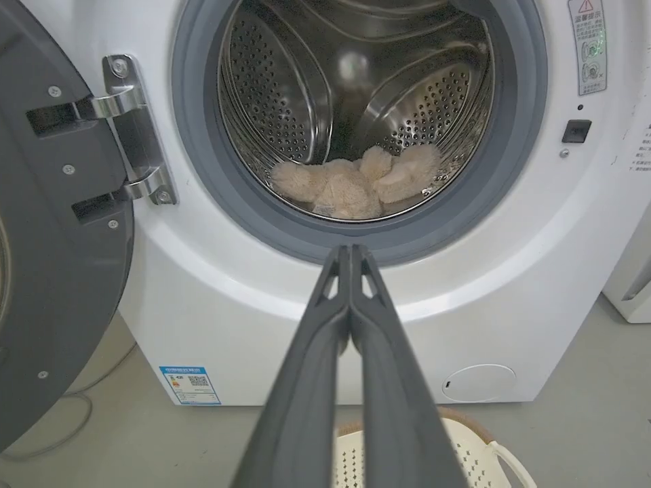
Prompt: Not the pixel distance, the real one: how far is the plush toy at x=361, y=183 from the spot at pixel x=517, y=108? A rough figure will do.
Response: about 25 cm

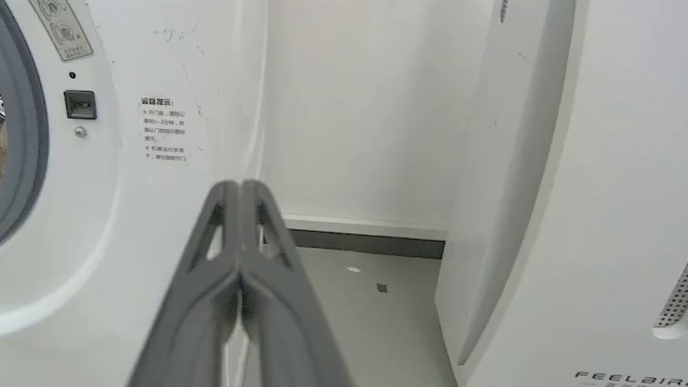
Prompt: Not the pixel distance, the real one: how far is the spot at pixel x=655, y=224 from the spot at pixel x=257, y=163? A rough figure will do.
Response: about 47 cm

